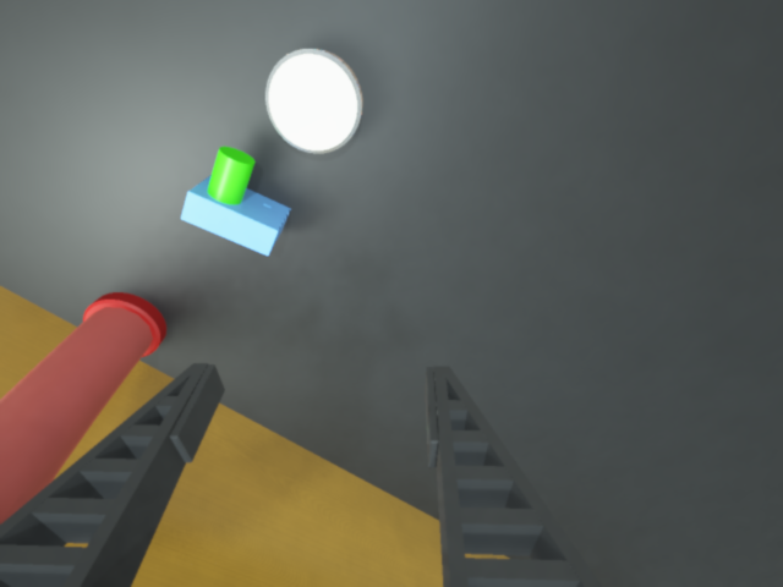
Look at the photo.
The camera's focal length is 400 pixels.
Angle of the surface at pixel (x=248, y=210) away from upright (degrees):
1°
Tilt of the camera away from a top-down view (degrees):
31°
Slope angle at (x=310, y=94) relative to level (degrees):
0°
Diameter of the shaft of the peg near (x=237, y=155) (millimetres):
32 millimeters
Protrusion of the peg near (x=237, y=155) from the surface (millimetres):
43 millimeters
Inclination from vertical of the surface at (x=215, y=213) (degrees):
90°
